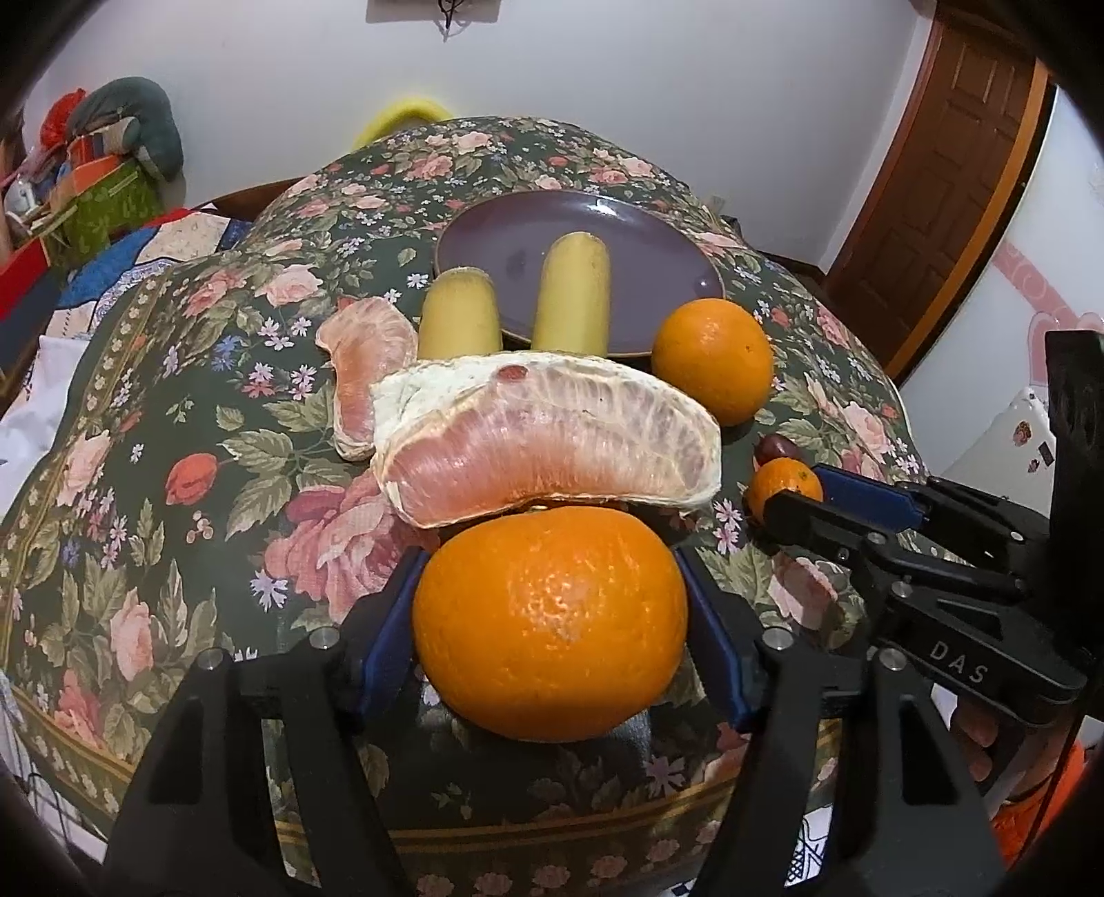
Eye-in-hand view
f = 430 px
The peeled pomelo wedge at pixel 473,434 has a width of 4.6 centimeters.
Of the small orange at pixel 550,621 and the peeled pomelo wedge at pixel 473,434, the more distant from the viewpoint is the peeled pomelo wedge.
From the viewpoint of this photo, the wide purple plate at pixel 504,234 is 27.5 centimeters away.
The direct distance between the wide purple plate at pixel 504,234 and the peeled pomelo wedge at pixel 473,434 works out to 21.5 centimeters.
